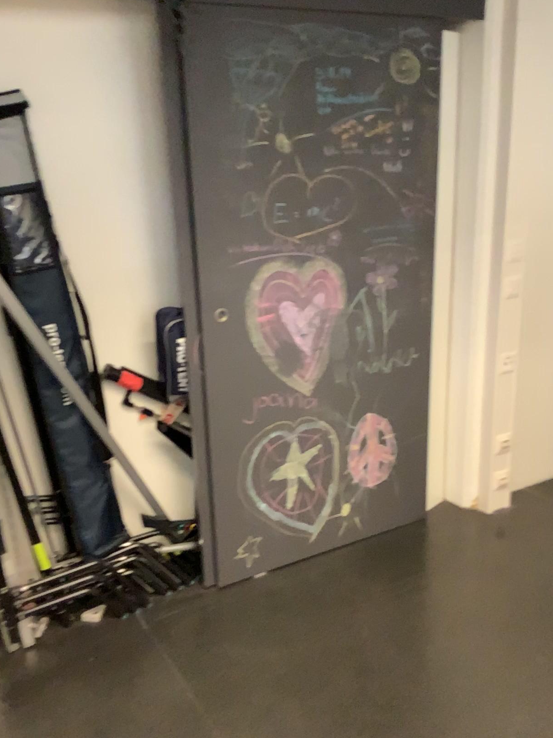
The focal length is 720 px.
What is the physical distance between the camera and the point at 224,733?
2037 mm

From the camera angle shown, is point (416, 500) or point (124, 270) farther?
point (416, 500)

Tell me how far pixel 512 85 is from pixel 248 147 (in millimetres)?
1137

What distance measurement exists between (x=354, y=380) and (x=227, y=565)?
34.1 inches

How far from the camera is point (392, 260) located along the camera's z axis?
9.24 feet

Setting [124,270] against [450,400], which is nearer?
[124,270]

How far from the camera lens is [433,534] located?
3.07m

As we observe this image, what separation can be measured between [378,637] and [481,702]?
41 centimetres

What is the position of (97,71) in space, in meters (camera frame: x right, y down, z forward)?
(-0.59, -0.97, 2.39)

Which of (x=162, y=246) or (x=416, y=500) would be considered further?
(x=416, y=500)

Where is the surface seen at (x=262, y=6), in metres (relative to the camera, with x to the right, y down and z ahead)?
(-0.05, -1.13, 2.28)

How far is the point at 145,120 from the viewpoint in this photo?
248cm

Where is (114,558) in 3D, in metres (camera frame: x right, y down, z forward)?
(-0.60, 0.70, 2.66)

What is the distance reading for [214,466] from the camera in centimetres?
262

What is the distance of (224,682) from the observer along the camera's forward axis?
88.3 inches

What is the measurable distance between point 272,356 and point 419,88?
1151 mm

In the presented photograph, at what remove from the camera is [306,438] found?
279cm

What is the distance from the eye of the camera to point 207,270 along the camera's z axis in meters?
2.44

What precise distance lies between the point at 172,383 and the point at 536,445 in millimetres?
1866

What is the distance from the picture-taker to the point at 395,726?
2037mm

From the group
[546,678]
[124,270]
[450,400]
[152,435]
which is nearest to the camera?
[546,678]

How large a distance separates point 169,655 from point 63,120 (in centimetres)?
179

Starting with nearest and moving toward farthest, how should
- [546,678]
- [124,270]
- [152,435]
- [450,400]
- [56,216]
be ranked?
[546,678]
[56,216]
[124,270]
[152,435]
[450,400]
